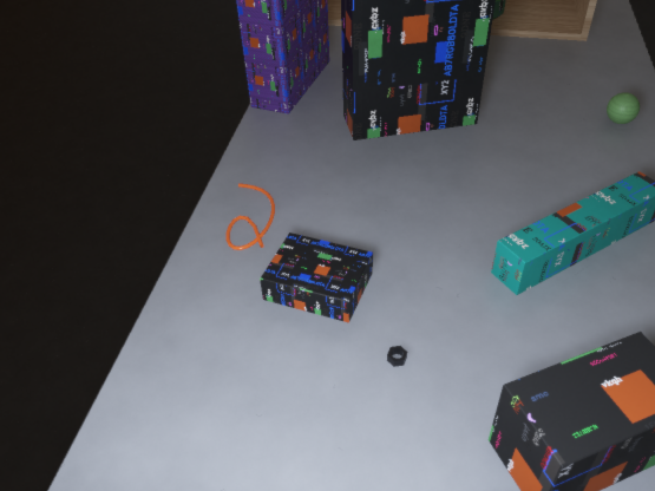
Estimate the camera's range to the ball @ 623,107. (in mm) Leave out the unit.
795
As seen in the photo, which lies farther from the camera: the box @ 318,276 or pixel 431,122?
pixel 431,122
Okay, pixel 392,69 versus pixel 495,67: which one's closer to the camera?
pixel 392,69
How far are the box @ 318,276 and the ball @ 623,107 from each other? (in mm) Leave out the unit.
479
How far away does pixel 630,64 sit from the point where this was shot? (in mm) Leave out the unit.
938
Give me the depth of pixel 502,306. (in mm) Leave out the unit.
600
